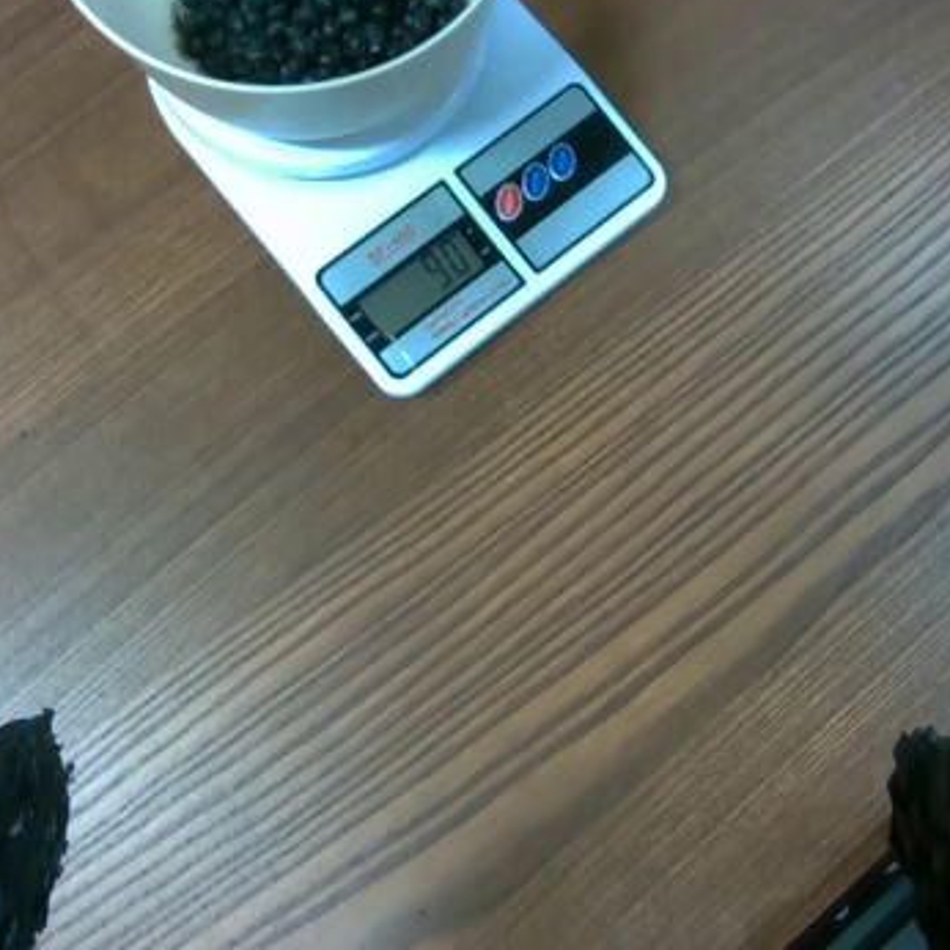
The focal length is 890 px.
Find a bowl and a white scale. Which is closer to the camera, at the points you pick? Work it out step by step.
Bowl: at (341, 108), depth: about 30.4 cm
White scale: at (426, 245), depth: about 36.3 cm
Depths: 30.4 < 36.3
Closer: bowl
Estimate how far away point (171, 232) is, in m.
0.38
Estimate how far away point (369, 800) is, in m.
0.35
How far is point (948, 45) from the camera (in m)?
0.41
